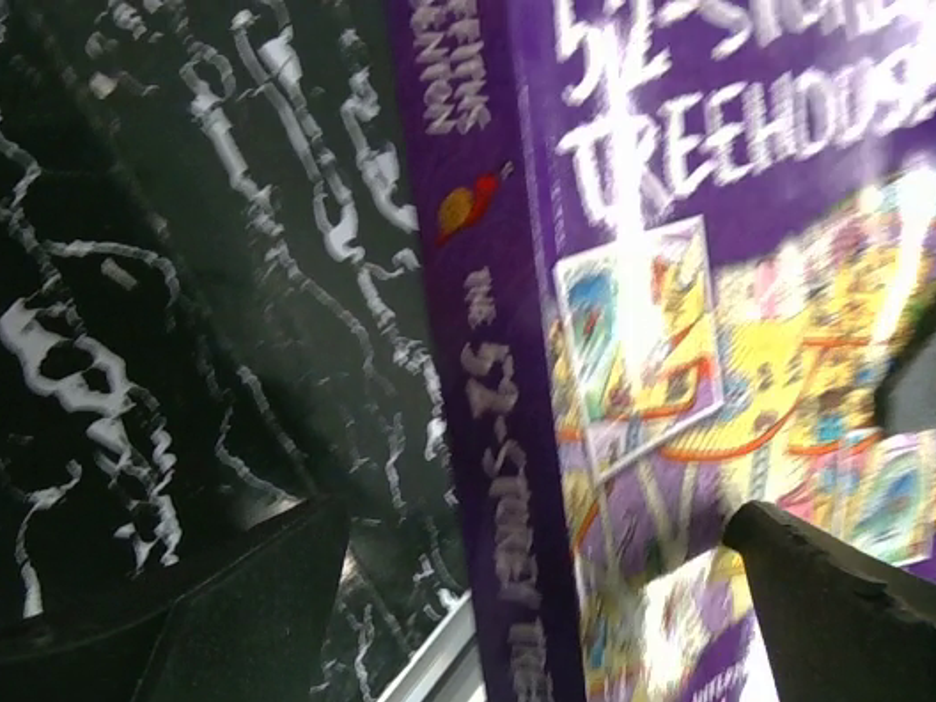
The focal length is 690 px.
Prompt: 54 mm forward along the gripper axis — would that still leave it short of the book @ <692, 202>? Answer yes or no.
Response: no

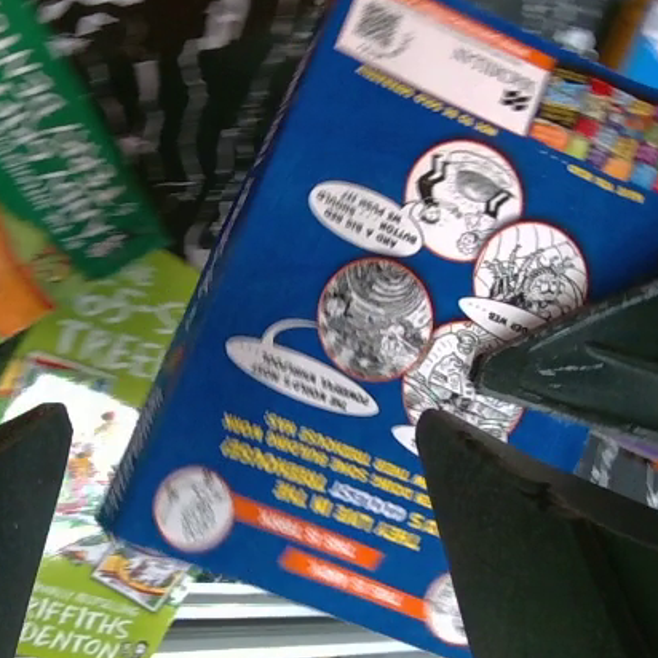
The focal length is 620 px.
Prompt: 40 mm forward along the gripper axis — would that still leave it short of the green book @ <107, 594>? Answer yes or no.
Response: no

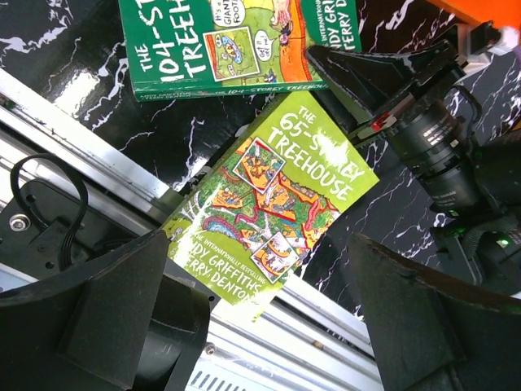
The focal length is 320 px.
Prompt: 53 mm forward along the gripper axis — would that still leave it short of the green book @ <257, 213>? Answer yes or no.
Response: yes

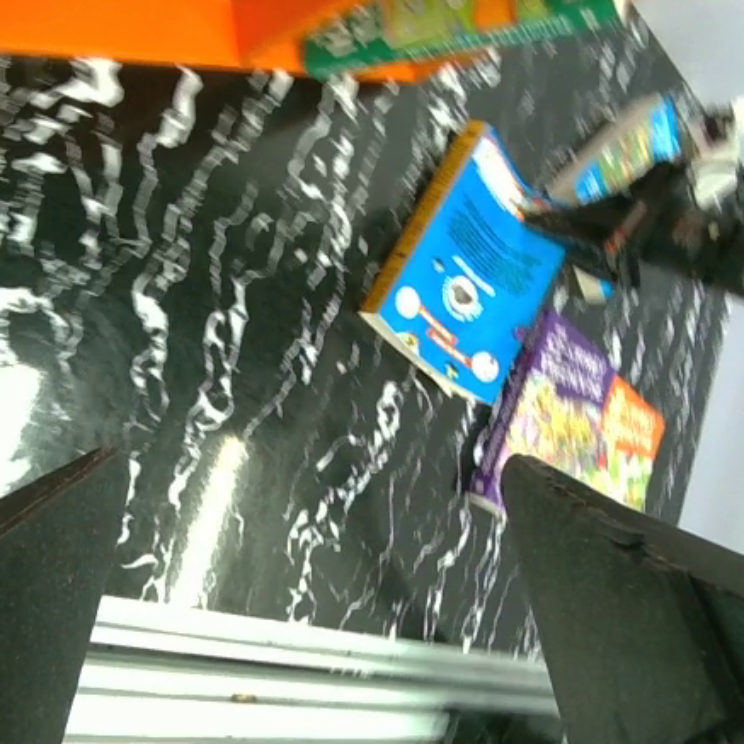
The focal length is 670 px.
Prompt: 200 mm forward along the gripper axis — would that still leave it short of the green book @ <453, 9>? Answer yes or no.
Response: yes

